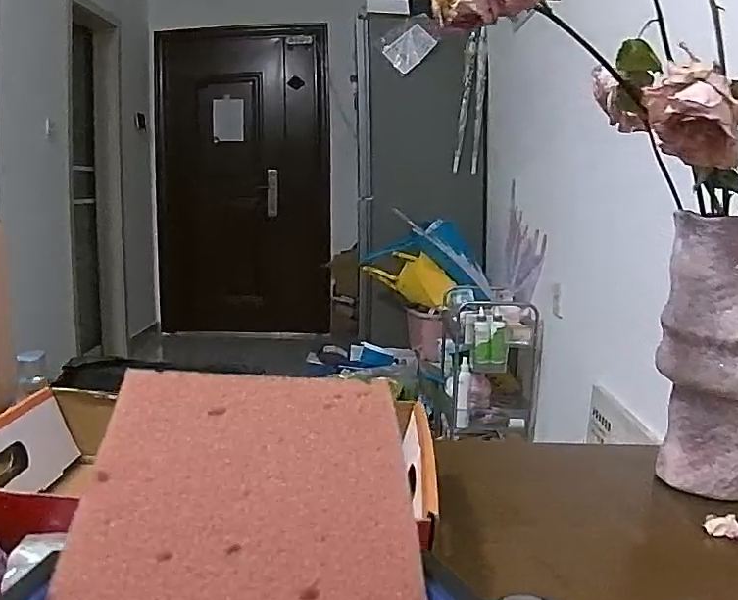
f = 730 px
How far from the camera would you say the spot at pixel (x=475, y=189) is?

313cm

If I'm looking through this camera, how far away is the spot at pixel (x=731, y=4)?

92cm

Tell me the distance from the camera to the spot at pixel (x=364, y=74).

305cm

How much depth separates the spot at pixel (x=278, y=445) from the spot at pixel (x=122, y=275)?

398cm

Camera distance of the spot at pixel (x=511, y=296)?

243cm

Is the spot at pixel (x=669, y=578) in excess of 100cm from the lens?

No

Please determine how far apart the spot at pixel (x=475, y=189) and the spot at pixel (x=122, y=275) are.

218cm

